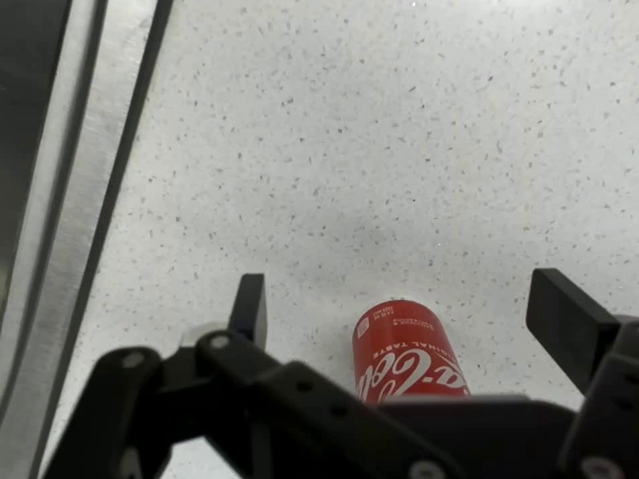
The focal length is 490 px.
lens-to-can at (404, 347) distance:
25.8 cm
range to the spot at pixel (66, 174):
25.9 cm
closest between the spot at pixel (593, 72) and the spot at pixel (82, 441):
the spot at pixel (82, 441)
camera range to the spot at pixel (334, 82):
25.7 cm
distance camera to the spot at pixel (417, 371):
24.1 cm
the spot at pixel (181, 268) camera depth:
29.3 cm
